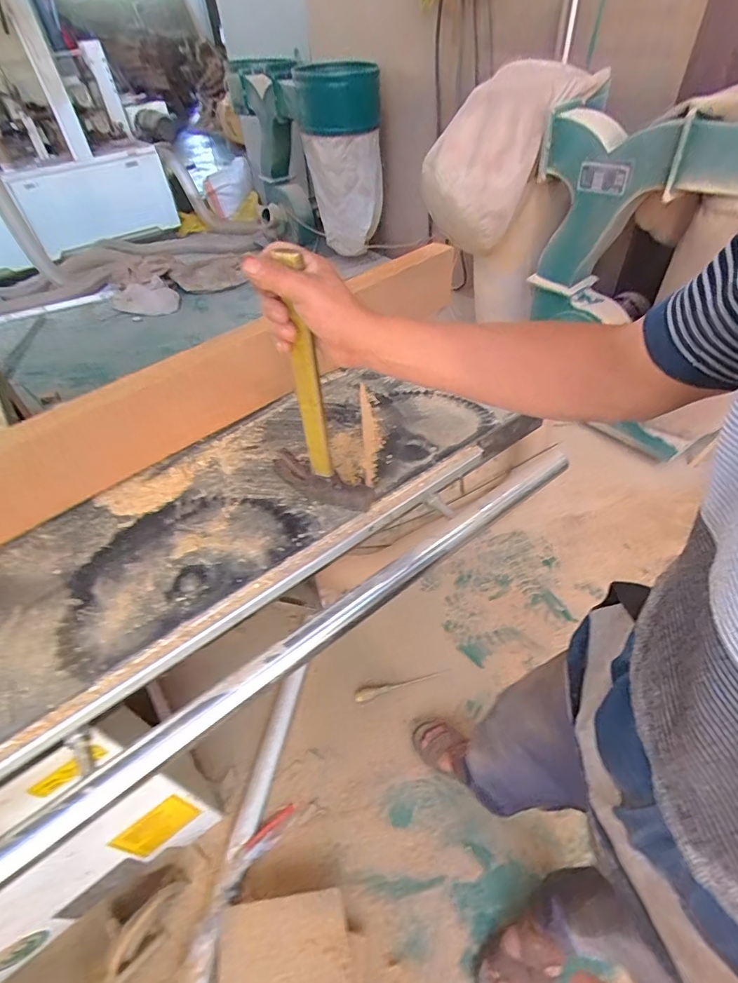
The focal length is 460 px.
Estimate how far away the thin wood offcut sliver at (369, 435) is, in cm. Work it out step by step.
Edges: (364, 385), (370, 486)
Real span parallel to the image plane ≈ 16.2 cm
Span in pixels = √((370 − 364)² + (486 − 385)²) = 101 px
Depth = focal length × real span ÷ span in pixels = 460 × 16.2 ÷ 101 = 73.8 cm
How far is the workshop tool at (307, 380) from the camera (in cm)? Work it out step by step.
Edges: (274, 249), (353, 511)
Real span parallel to the image plane ≈ 31.4 cm
Span in pixels = √((353 − 274)² + (511 − 249)²) = 274 px
Depth = focal length × real span ÷ span in pixels = 460 × 31.4 ÷ 274 = 52.7 cm
